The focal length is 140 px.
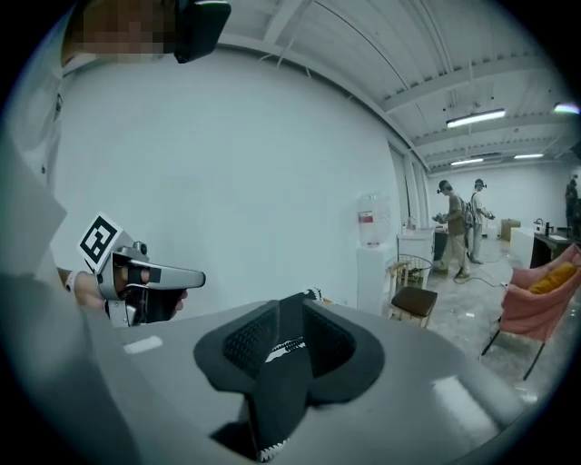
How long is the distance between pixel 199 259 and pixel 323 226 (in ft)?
2.818

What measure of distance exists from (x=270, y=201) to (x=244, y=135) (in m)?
0.465

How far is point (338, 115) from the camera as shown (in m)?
1.197

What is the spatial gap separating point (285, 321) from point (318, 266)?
17.95 inches

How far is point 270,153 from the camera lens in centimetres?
82.9

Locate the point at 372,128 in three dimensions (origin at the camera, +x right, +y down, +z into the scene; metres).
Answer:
(1.239, -1.569, 1.577)

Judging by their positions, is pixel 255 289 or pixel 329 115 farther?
pixel 329 115

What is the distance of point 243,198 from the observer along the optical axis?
753mm

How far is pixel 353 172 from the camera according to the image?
4.097 ft

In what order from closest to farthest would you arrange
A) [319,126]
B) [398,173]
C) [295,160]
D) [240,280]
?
[240,280] < [295,160] < [319,126] < [398,173]

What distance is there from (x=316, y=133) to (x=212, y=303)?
1.468m

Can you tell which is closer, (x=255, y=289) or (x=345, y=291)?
(x=255, y=289)

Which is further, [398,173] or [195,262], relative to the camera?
[398,173]

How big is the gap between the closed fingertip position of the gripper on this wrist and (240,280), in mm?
722

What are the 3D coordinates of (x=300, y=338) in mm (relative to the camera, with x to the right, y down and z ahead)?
(64, 698, 769)

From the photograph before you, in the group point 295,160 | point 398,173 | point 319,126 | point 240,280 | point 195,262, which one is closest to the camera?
point 195,262

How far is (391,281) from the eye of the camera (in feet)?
3.029

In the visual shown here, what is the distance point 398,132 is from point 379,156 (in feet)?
4.319

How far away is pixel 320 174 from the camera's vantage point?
3.393 ft

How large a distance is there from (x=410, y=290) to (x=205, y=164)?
186.4cm

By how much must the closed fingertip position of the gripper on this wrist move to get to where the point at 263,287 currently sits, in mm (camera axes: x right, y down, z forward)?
(-157, 286, 695)

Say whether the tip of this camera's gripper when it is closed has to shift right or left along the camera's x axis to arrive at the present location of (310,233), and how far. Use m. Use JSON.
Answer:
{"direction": "right", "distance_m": 0.155}

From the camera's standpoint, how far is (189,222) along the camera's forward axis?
0.613 metres

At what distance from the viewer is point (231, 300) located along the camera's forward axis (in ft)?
2.309

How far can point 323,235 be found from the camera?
1.036 m

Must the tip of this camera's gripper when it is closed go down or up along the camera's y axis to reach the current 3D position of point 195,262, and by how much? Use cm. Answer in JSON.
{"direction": "down", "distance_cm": 10.1}

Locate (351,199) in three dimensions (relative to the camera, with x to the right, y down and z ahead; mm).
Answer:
(583, -315, 1213)
